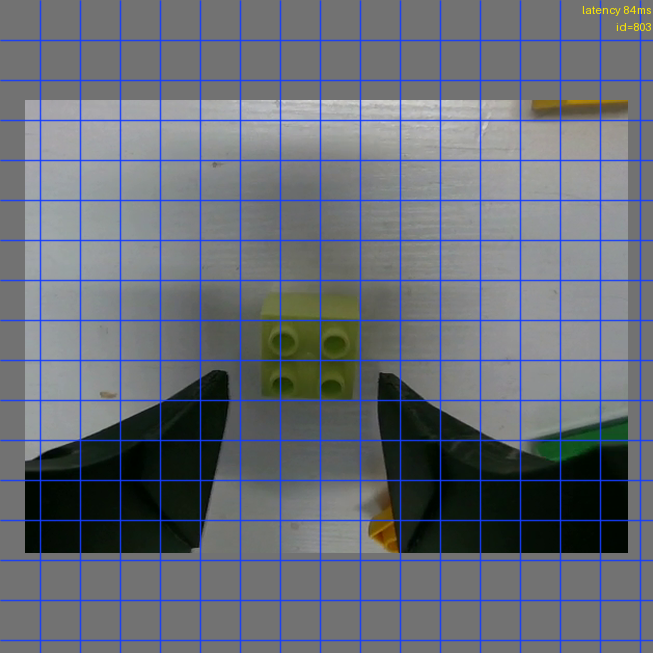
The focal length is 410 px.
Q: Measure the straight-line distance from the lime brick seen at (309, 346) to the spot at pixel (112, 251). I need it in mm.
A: 76 mm
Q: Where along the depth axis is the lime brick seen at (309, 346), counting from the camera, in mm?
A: 130 mm
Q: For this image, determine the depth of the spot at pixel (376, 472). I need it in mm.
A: 179 mm
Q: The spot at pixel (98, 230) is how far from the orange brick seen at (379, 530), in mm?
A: 159 mm
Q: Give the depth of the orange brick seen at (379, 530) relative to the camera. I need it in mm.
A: 171 mm
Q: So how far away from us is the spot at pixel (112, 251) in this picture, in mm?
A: 138 mm
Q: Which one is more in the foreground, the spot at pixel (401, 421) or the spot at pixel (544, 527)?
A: the spot at pixel (544, 527)
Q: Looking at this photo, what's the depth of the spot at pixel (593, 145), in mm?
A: 125 mm
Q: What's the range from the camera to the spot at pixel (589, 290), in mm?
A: 144 mm
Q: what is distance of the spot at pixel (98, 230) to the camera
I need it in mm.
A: 135 mm
